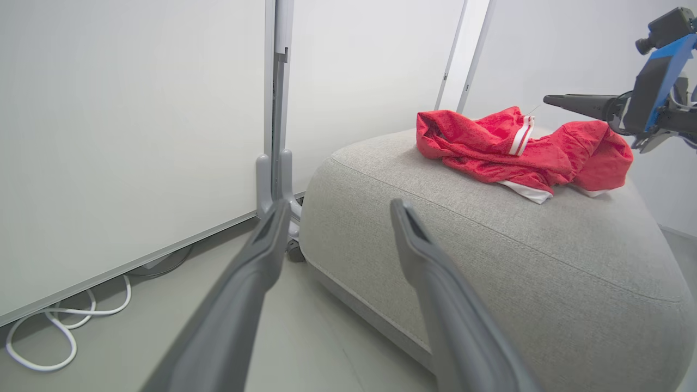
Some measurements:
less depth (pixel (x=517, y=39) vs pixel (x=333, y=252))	Pixel (x=333, y=252).
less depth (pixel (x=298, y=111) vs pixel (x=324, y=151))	Pixel (x=298, y=111).
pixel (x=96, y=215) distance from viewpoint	0.447 m.
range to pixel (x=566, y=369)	0.277 m.
